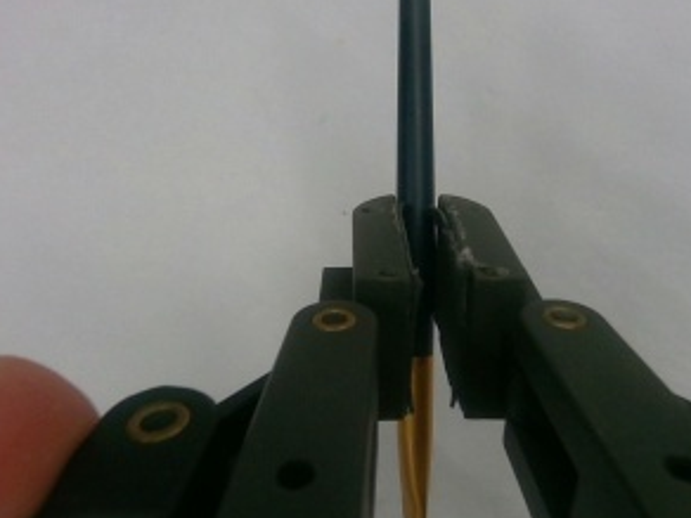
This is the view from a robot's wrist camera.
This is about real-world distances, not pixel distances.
> Kindly provide the distance between the spot at pixel 145,365 and the spot at pixel 606,202. A rough figure will do.
142 mm.
> Which one's nearer, the spot at pixel 31,24 or the spot at pixel 543,223?
The spot at pixel 543,223.
> How big is the depth gap between the spot at pixel 157,126 and the spot at pixel 606,202? A rough figure will do.
23 mm.
> what depth is the spot at pixel 396,478 at
A rough figure will do.
134 mm.
> I want the one farther from the camera, the spot at pixel 554,351 or the spot at pixel 145,365.
The spot at pixel 145,365.
